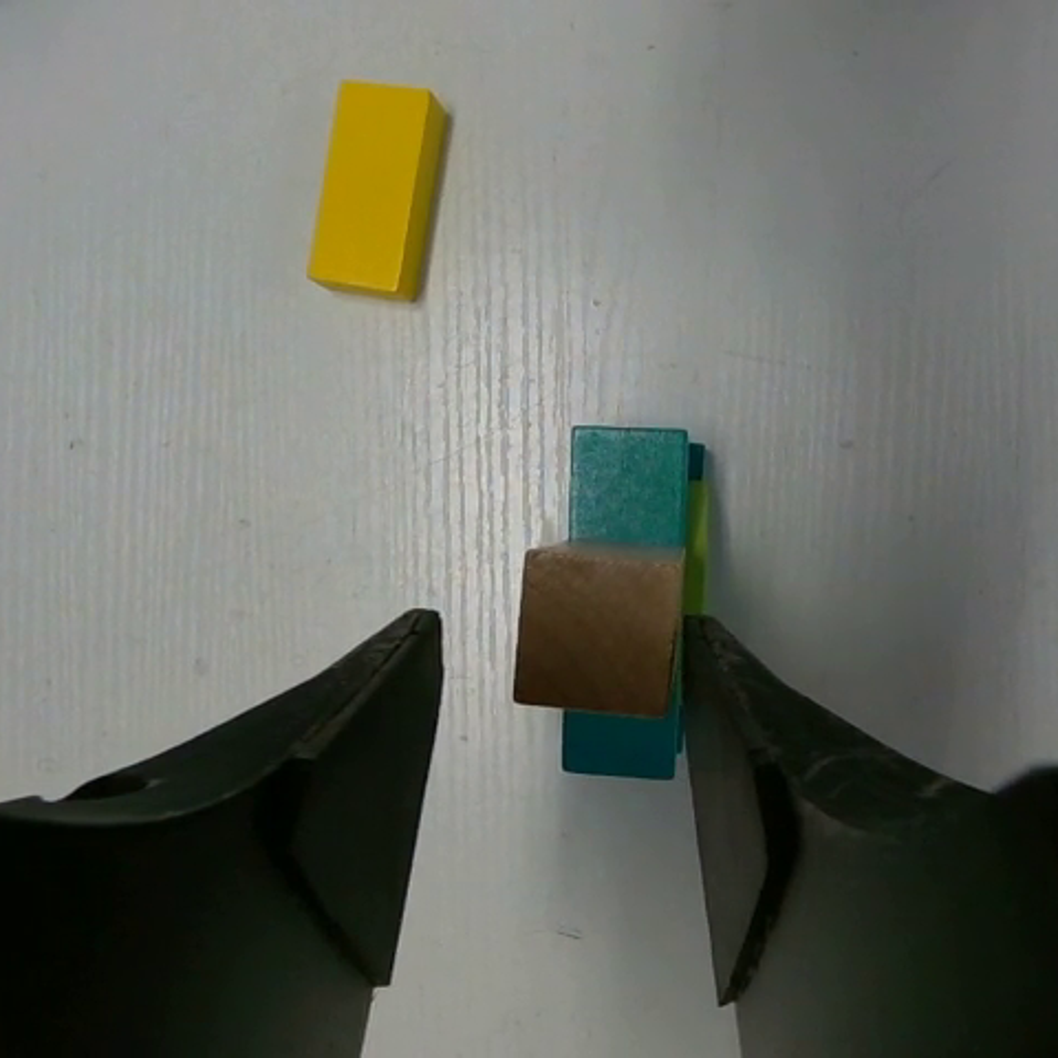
How long is the loose yellow block @ (378, 157) at its longest point? Approx. 51 mm
check: width of the loose yellow block @ (378, 157) < 40 mm? Yes
What depth would a depth sensor at the camera report for the longer teal block @ (627, 474)? Approx. 183 mm
I want to know how far the counter @ (1003, 331) is from the camera. Approx. 208 mm
hey which is further back, the wood block tower @ (620, 600) or the loose yellow block @ (378, 157) The loose yellow block
